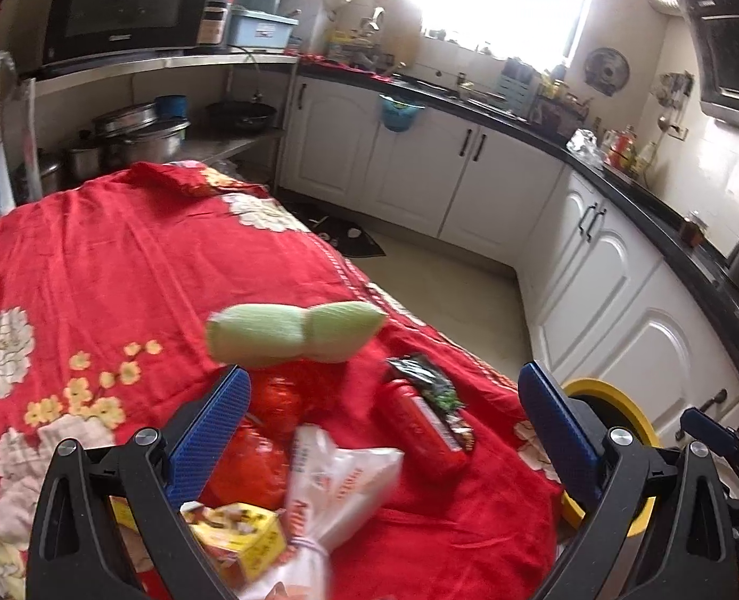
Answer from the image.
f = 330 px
**Range to point (182, 388)?**
8.9 in

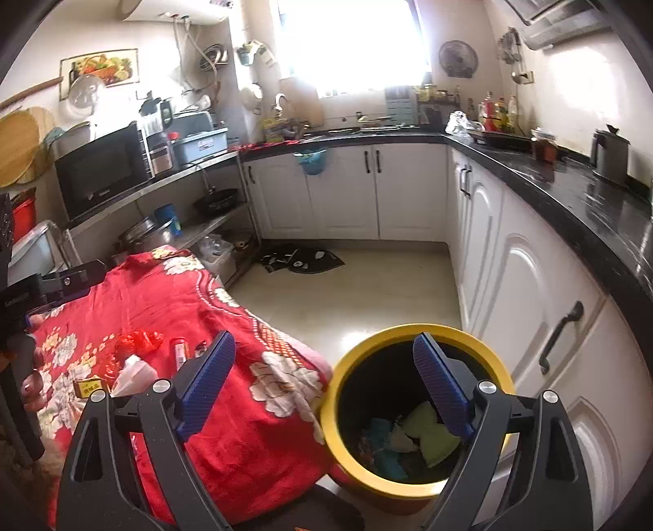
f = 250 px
**Range to point (445, 132)?**
47.1 in

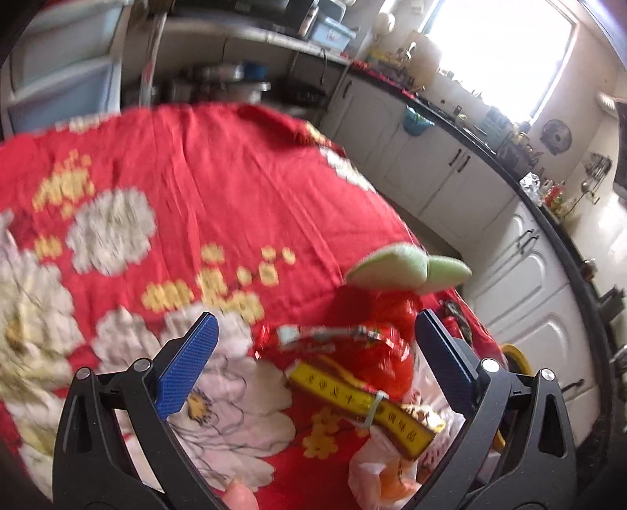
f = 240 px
**Range to point (119, 279)?**
6.3 in

